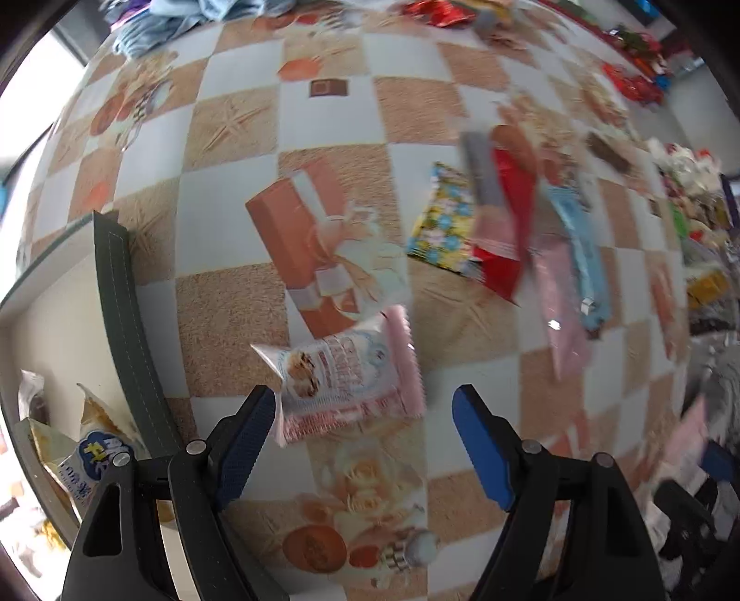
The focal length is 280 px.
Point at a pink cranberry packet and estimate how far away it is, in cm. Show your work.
Location: (349, 379)
Endpoints: (281, 388), (416, 358)
Size in the image = sqrt((416 - 281)^2 + (388 - 358)^2) = 138 px
Physical size ≈ 6.3 cm
Distance from the camera = focal length * physical size / size in the image = 280 * 6.3 / 138 = 12.8 cm
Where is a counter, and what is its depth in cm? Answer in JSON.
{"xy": [231, 315], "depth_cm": 13.3}
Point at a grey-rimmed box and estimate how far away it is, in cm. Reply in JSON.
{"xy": [123, 315], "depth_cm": 10.9}
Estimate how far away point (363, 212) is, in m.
0.141
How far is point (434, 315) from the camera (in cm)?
14.4
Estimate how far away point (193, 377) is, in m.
0.130
